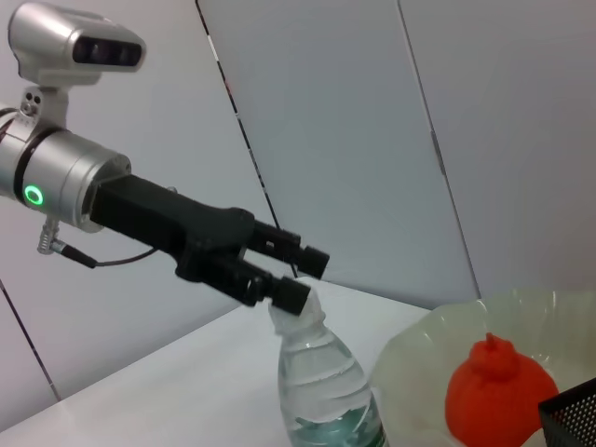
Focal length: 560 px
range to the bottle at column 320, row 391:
0.34 meters
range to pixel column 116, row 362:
0.86 meters
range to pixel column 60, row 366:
0.83 meters
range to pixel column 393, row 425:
0.42 meters
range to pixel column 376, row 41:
0.58 meters
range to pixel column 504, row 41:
0.46 meters
